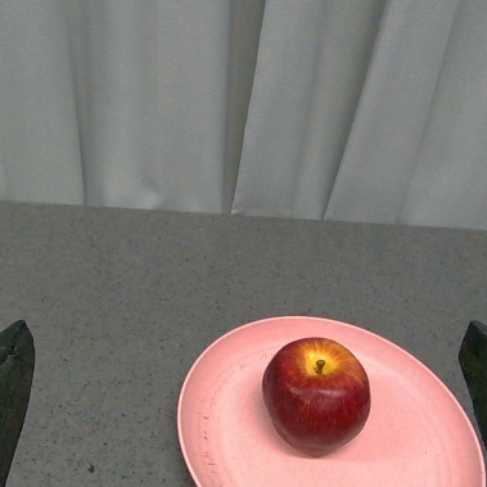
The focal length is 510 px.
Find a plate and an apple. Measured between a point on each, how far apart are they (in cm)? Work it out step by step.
Plate: at (405, 483), depth ≈ 37.2 cm
Apple: at (314, 383), depth ≈ 35.7 cm
Offset in the image plane ≈ 10.5 cm
Depth offset = 37.2 - 35.7 = 1.5 cm
Straight-line distance = √(offset in the image plane² + depth offset²) = √(10.5² + 1.5²) = 10.6 cm
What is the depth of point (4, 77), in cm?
60.7
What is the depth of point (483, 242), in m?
0.684
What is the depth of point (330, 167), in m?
0.666
